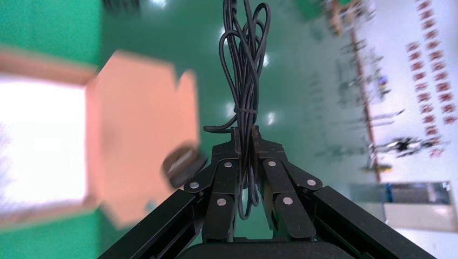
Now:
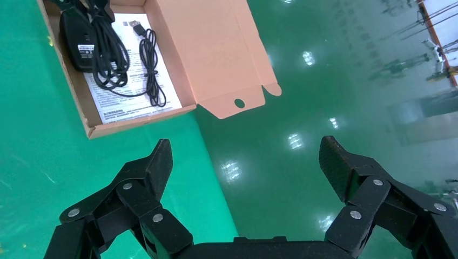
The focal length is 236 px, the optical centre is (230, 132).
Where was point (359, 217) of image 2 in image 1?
on the gripper
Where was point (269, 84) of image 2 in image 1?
hidden
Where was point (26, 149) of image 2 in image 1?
out of view
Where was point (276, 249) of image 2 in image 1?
on the gripper
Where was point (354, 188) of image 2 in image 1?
on the gripper
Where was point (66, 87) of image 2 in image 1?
out of view
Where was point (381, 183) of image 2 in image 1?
on the gripper
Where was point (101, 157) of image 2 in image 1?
out of view
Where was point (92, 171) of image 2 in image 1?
out of view
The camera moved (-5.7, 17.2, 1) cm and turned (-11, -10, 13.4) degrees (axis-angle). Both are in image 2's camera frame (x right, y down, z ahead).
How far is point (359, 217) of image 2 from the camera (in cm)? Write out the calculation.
Match in image 1: it moves with the camera, so can't triangulate
Depth: about 8.0 cm
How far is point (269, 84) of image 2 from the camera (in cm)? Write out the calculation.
Match in image 1: hidden, so can't triangulate
Depth: about 56.6 cm
